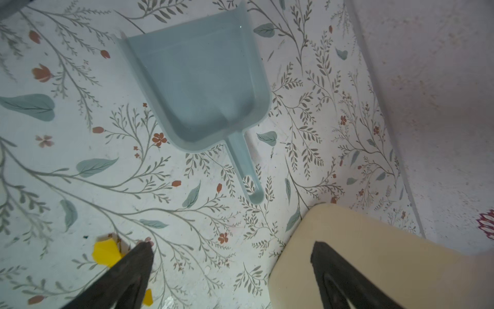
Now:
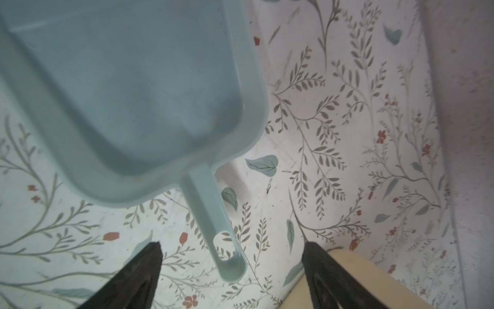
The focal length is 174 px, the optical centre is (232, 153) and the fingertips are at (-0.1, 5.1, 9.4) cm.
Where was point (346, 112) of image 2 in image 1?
[318, 103]
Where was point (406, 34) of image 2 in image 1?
[350, 53]
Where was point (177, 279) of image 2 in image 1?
[215, 219]
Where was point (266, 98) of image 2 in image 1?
[269, 92]
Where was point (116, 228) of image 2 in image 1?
[179, 178]
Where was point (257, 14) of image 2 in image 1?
[260, 44]
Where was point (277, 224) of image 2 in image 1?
[279, 181]
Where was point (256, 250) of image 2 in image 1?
[265, 200]
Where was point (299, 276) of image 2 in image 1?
[296, 224]
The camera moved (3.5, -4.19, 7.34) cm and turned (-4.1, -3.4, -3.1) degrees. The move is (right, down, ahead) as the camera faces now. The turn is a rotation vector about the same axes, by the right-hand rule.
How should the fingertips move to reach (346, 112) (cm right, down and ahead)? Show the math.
Match in image 1: (318, 103)
Lens distortion: small, but non-square pixels can throw off triangulation
Estimated depth ≈ 16.6 cm
Right of the camera ≈ 11.0 cm
Down from the camera ≈ -3.7 cm
Offset = (right, down, depth) - fingertips = (11.0, -3.7, 16.6) - (-0.1, 5.1, 9.4) = (11.1, -8.8, 7.2) cm
Would closing now pinch that exact spot? no
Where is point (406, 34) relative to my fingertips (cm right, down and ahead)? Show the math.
Match in image 1: (350, 53)
Lens distortion: small
Without the rotation = (350, 53) rotated by (4.1, 3.4, 3.1) degrees = (378, 38)
Parallax in x = 378 - 406 = -28 px
Pixels from centre = 378 - 232 = 146 px
Depth = (focal length × move right - pixels from centre × move ahead) / parallax = (174 × 3.5 - 146 × 7.34) / (-28) = (609 - 1071.64) / (-28) = -462.64 / (-28) = 16.5 cm
Right of the camera ≈ 16.7 cm
Down from the camera ≈ -10.6 cm
Offset = (right, down, depth) - fingertips = (16.7, -10.6, 16.5) - (-0.1, 5.1, 9.4) = (16.8, -15.7, 7.1) cm
Would closing now pinch that exact spot? no
